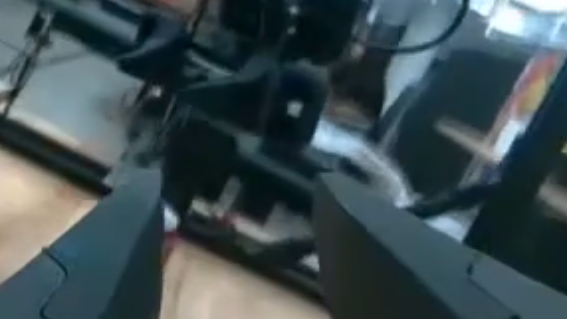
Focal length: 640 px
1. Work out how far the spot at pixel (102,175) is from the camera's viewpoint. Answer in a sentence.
Judging by eye, the spot at pixel (102,175) is 31.5 inches from the camera.
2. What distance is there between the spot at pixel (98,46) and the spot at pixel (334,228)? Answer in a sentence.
The actual distance between the spot at pixel (98,46) and the spot at pixel (334,228) is close to 44.2 inches.
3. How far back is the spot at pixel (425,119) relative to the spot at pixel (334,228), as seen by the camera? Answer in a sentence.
The depth offset of the spot at pixel (425,119) relative to the spot at pixel (334,228) is 163.9 inches.
